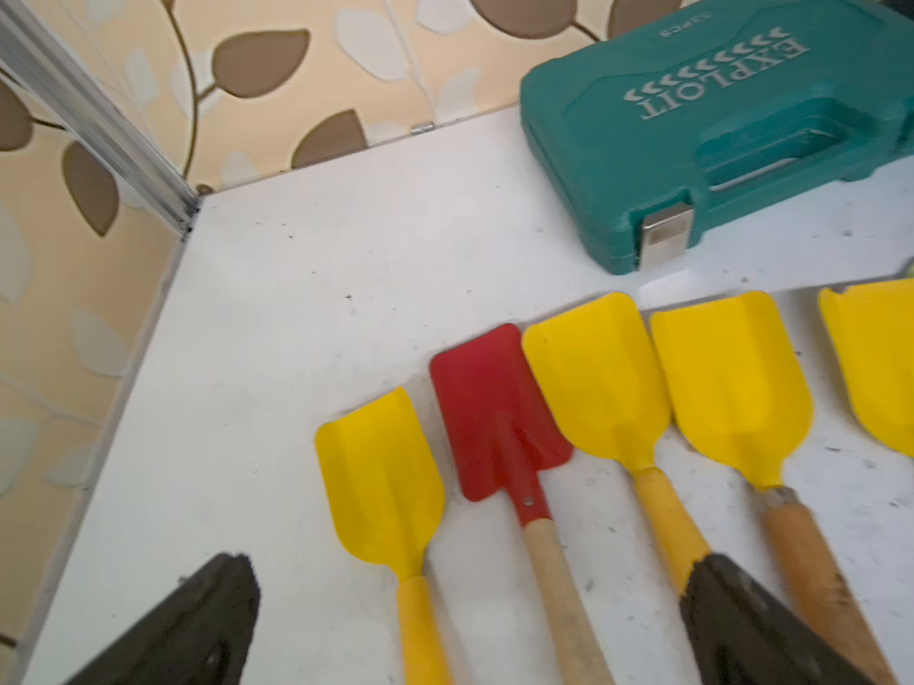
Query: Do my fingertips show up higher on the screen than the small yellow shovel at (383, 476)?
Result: No.
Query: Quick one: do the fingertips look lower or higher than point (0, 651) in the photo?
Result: Higher.
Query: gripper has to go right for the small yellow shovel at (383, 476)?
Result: No.
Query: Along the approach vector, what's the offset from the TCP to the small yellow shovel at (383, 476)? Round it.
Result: 14cm.
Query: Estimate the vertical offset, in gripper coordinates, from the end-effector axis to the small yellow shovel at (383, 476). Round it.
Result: Down 11cm.
